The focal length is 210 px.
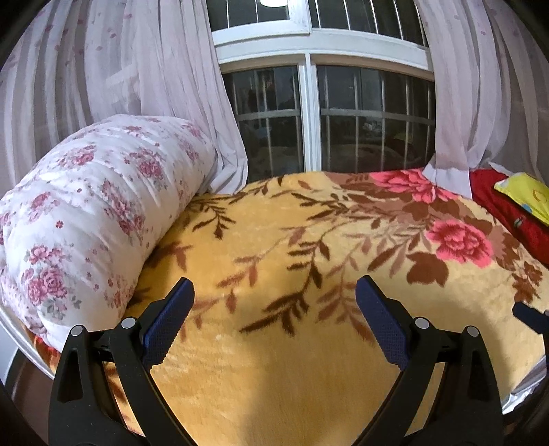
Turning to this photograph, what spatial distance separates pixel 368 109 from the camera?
2.100ft

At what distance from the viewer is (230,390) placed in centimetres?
15.8

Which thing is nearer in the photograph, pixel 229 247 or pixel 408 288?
pixel 408 288

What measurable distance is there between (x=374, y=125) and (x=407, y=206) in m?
0.37

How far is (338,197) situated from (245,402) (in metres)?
0.50

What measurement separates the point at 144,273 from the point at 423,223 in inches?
24.16

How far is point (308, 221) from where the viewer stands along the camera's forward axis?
1.518 feet

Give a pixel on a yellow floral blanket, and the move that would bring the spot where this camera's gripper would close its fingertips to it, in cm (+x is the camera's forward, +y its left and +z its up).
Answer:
(274, 240), offset (27.8, 0.3, 0.1)

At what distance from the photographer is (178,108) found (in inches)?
21.41

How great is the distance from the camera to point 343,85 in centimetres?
60.6

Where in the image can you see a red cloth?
(507,212)

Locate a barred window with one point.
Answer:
(343,116)

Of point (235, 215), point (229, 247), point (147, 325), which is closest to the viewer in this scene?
point (147, 325)

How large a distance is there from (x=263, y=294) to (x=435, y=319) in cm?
26.1

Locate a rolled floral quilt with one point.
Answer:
(85, 212)

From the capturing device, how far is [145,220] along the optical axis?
0.974 ft

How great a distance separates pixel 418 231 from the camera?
393mm

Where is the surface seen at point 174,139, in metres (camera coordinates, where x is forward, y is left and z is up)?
(0.431, 0.240, 0.198)

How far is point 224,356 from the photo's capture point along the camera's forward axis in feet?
0.65

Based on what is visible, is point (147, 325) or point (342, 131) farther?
point (342, 131)

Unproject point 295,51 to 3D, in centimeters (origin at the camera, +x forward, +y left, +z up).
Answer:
(43.4, -5.3, 46.9)
